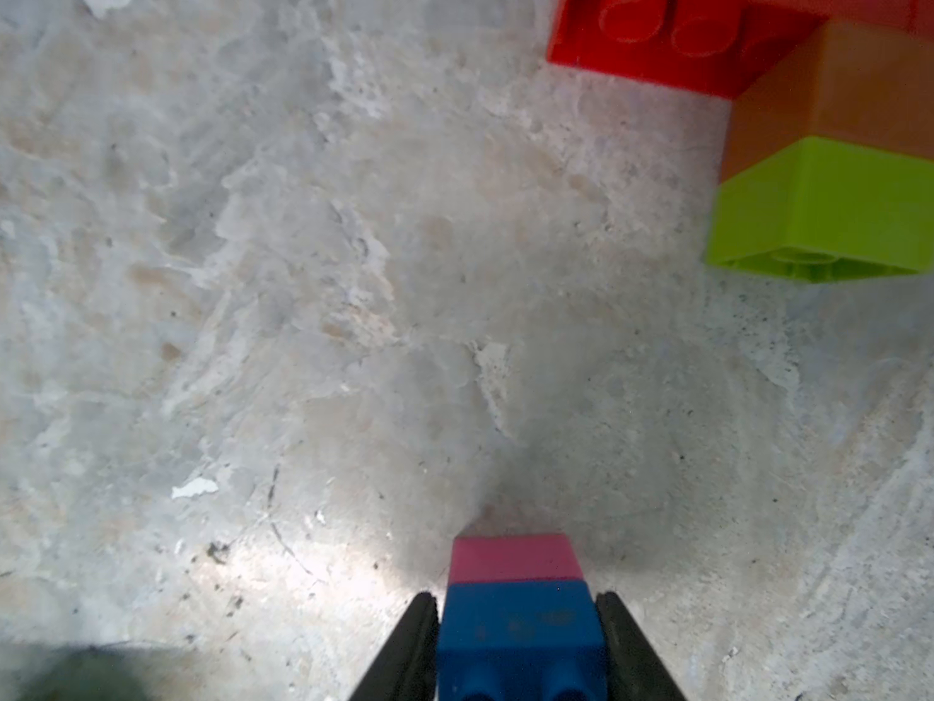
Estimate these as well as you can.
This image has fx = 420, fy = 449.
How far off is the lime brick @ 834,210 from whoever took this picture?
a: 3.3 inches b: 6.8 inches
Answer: a
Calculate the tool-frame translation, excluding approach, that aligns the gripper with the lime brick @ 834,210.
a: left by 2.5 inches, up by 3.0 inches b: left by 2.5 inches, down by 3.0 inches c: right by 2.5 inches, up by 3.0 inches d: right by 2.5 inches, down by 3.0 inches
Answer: c
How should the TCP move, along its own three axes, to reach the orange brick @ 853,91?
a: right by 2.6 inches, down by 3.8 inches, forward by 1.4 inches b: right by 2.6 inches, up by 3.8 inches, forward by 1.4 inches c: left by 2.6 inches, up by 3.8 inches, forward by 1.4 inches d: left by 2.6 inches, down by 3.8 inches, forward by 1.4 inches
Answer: b
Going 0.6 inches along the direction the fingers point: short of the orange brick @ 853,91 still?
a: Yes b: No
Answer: a
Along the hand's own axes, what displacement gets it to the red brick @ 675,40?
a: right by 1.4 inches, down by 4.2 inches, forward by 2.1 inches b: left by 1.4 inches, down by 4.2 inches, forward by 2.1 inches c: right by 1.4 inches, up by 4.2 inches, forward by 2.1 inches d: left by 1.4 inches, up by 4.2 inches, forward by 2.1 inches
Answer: c
